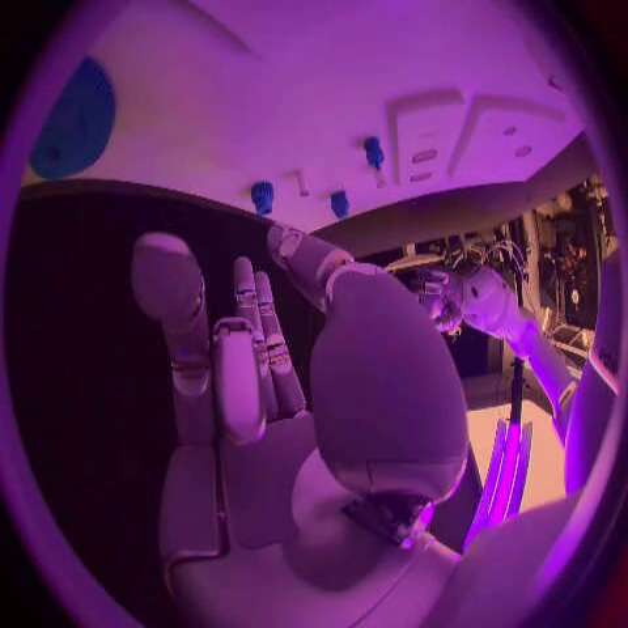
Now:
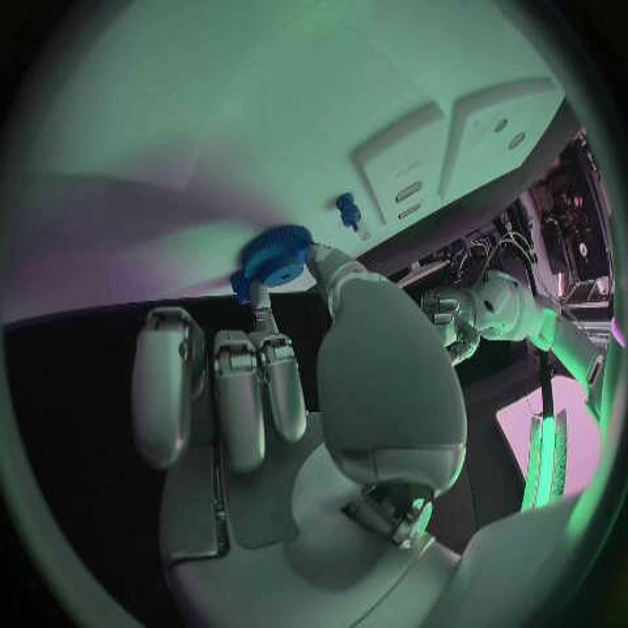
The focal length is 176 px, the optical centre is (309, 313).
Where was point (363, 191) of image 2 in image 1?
[387, 142]
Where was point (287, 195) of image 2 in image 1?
[329, 119]
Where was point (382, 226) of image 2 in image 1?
[395, 183]
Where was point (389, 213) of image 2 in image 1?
[403, 172]
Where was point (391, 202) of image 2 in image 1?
[408, 161]
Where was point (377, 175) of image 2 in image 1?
[403, 130]
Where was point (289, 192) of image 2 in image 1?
[332, 117]
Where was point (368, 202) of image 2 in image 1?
[389, 153]
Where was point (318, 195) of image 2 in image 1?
[352, 130]
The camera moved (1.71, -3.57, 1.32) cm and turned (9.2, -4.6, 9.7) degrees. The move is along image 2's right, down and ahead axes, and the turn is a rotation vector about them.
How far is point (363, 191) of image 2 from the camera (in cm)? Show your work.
Same point in image 1: (387, 142)
Lens distortion: too large to triangulate
Estimated depth ≈ 11.1 cm
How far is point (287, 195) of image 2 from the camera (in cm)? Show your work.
Same point in image 1: (329, 119)
Lens distortion: too large to triangulate
Estimated depth ≈ 9.1 cm
